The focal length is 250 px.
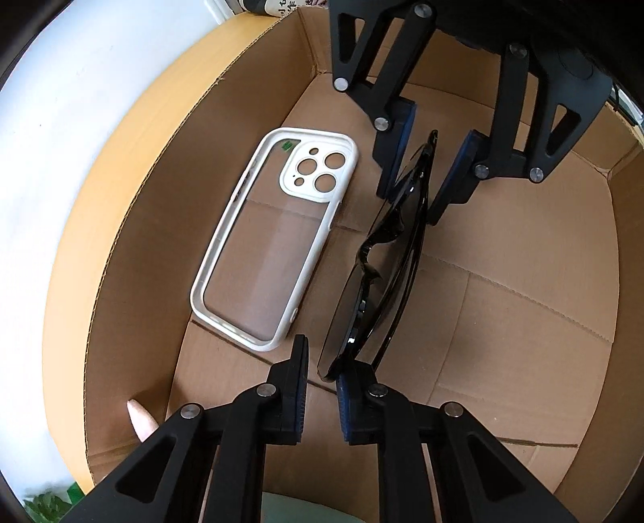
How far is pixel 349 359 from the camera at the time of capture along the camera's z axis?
3.49 inches

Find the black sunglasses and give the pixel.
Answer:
(382, 274)

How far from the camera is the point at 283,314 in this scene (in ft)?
0.44

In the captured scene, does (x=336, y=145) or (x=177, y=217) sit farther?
(x=336, y=145)

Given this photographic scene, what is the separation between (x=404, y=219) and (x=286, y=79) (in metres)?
0.15

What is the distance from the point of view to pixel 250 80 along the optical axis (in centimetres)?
12.0

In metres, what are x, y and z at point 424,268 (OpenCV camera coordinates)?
(0.057, -0.005, 0.126)

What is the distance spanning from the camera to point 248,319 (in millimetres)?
142

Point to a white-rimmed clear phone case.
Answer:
[274, 237]

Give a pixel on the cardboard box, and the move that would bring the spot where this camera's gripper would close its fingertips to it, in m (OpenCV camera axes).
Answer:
(523, 282), offset (0.122, -0.032, -0.020)

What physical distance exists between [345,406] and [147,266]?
4.63 inches

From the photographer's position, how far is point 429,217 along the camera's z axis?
0.407 ft

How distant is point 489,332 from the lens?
4.37 inches

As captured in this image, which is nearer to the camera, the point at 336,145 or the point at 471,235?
the point at 471,235

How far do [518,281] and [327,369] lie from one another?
0.393 feet

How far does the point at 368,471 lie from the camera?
109 mm

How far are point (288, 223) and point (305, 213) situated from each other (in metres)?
0.01

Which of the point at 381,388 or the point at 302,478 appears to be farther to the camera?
the point at 302,478

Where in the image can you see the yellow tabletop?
[133,133]

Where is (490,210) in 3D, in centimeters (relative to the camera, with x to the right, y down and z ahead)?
(10.6, -4.1, 12.3)

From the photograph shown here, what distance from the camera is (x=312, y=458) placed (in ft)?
0.39
